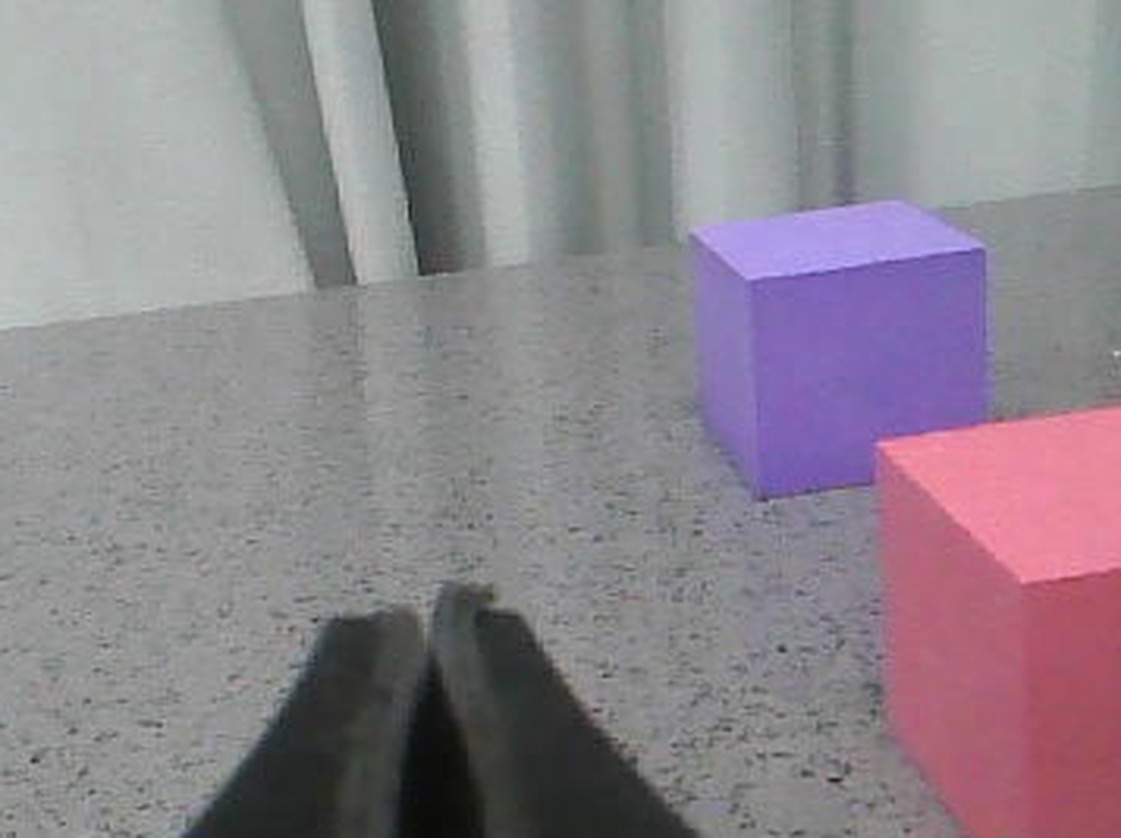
Is the purple block seen at column 839, row 315 too wide for a parallel gripper with a 5 cm stroke? Format: JSON
=> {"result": true}
Left or right: in which direction does the purple block seen at column 839, row 315 need to move to be horizontally centred, with the camera kept still? Format: JSON
=> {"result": "left"}
